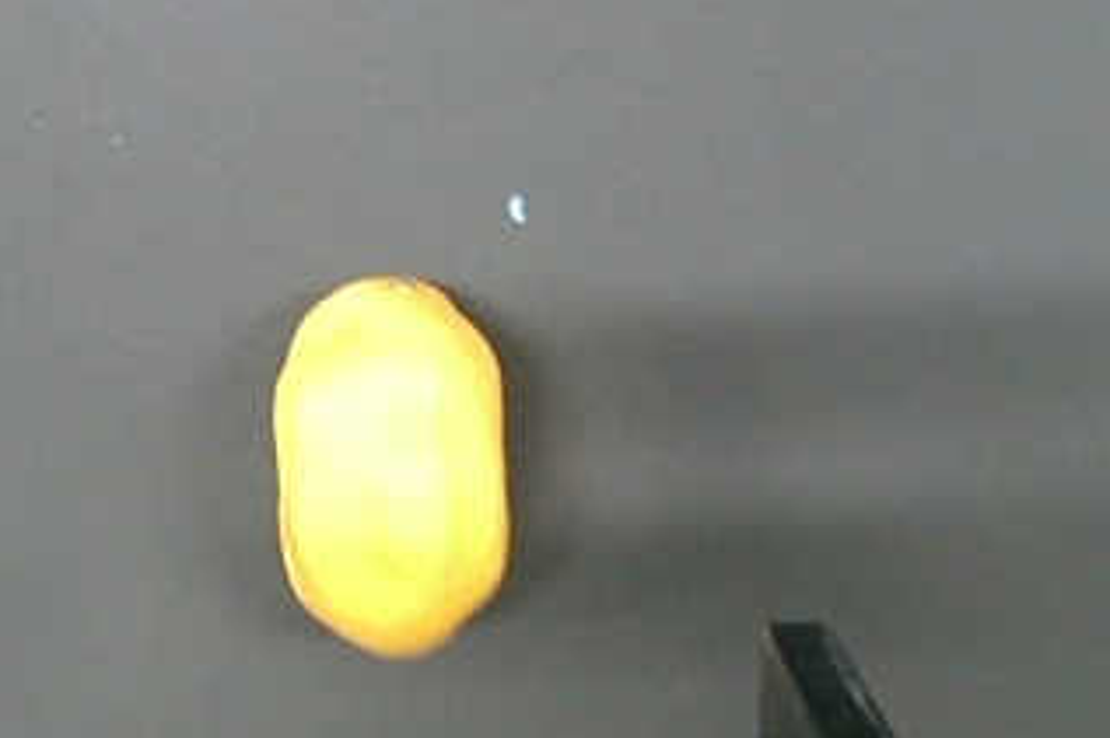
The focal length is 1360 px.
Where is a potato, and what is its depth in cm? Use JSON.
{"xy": [393, 463], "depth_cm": 31.5}
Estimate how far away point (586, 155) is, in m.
0.357
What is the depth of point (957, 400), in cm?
36.2
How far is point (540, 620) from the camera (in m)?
0.371
